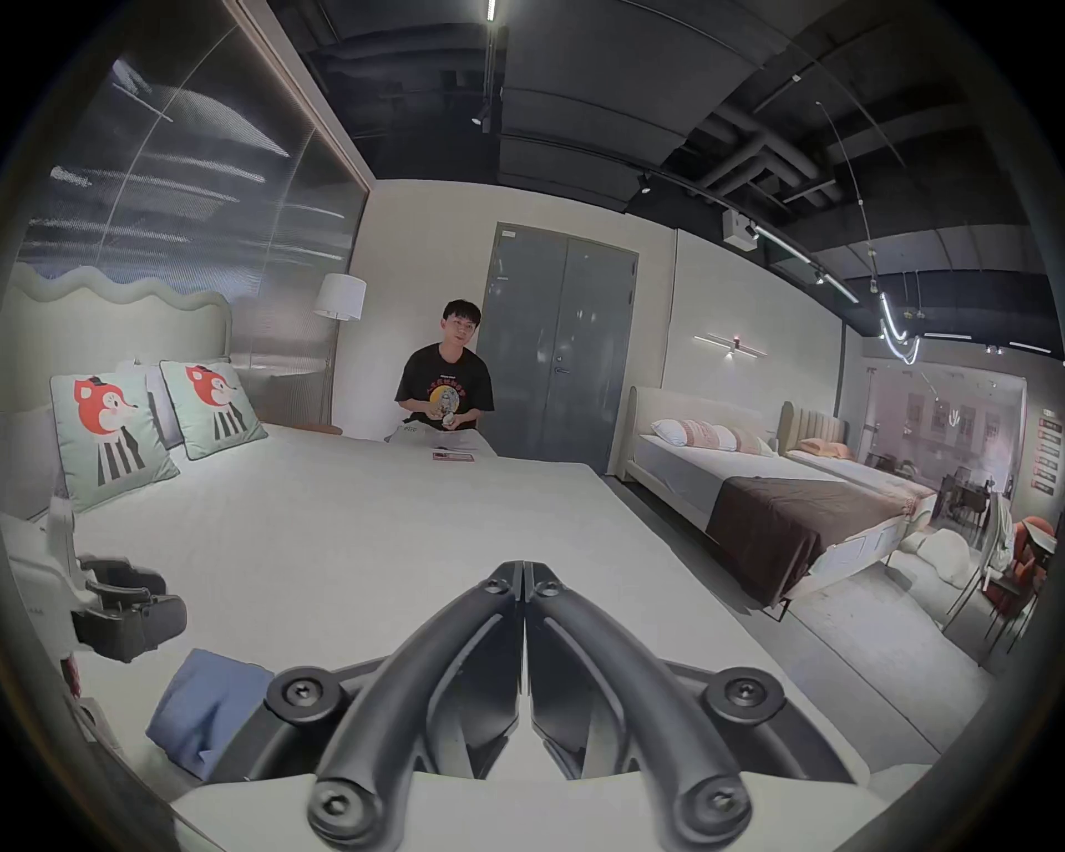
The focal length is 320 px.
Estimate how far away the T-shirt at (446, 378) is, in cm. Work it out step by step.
Real size ≈ 49.0 cm
Endpoints: (404, 367), (491, 390)
Size in the image = √((491 - 404)² + (390 - 367)²) = 90 px
Distance = focal length × real size / size in the image = 320 × 49.0 / 90 = 174.2 cm
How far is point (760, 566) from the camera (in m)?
1.166
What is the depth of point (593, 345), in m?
2.933
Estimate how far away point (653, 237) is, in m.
2.811
